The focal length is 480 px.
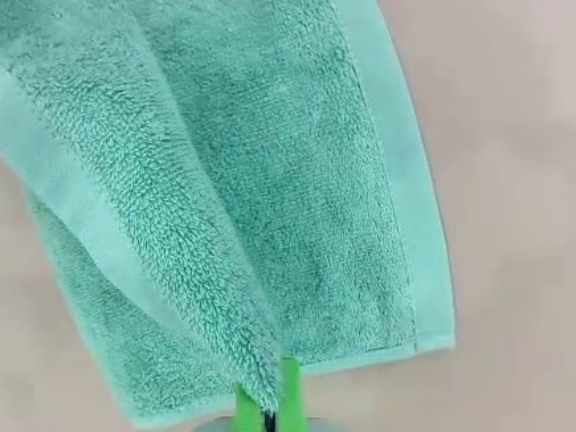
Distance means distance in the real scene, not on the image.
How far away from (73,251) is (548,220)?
0.716 ft

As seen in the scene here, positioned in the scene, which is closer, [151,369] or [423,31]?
[423,31]

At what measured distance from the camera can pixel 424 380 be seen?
20.8cm

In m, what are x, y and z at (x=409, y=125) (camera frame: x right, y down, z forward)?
(0.050, -0.037, 0.189)

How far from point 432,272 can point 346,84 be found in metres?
0.086

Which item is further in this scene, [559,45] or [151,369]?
[151,369]

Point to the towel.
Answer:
(203, 166)

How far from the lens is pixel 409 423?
21.3 cm

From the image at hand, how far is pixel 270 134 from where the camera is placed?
0.609 ft

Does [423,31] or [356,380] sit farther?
[356,380]

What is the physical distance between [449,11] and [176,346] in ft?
0.603

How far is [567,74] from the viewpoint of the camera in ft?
0.584

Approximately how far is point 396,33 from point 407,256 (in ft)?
0.304

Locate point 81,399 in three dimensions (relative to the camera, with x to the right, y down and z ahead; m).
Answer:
(-0.113, 0.099, 0.231)

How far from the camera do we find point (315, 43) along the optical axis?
0.610 ft

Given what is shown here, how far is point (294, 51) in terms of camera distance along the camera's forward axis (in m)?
0.185

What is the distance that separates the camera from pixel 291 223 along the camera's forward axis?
20.0 cm

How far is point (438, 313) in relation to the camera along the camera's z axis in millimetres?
201
